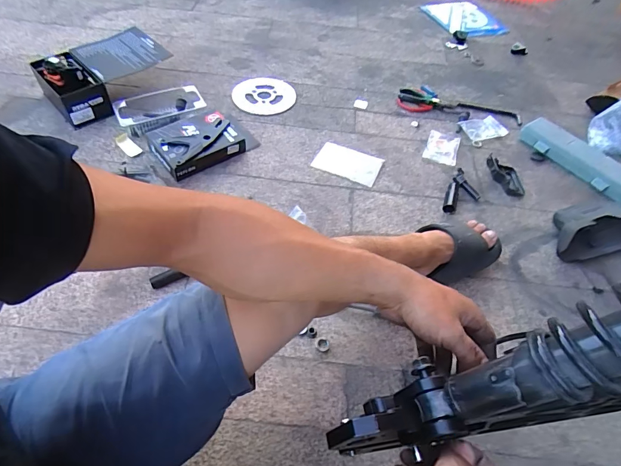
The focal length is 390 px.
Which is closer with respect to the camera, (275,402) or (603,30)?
(275,402)

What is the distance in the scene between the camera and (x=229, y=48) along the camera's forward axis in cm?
115.7

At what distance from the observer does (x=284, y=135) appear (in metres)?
0.953

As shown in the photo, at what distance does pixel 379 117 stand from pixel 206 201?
804 mm

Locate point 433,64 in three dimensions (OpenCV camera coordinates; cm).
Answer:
(38.4, -52.9, 121.1)

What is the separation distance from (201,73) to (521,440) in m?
1.094

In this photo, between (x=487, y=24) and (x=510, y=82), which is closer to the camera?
(x=510, y=82)

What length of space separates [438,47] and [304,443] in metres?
1.251

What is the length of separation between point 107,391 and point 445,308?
327mm

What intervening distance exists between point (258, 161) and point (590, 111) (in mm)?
949

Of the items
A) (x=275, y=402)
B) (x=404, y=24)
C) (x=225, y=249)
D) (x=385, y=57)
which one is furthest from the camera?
(x=404, y=24)

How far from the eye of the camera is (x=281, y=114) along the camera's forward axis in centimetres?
99.3

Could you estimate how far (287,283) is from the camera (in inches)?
13.64

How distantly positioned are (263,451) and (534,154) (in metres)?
0.907

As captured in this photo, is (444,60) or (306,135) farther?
(444,60)

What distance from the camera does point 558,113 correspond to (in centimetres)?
109.3

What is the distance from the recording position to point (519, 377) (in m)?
0.239

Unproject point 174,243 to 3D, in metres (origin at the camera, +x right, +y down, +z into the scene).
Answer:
(-0.110, 0.009, 0.309)

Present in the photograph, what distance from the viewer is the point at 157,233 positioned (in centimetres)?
29.6

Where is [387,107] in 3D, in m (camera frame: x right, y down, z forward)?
(0.208, -0.344, 1.056)

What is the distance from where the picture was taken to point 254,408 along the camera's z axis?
0.574m

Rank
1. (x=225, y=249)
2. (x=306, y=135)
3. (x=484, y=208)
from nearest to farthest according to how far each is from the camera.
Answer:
(x=225, y=249) < (x=484, y=208) < (x=306, y=135)

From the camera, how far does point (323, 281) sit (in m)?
0.356
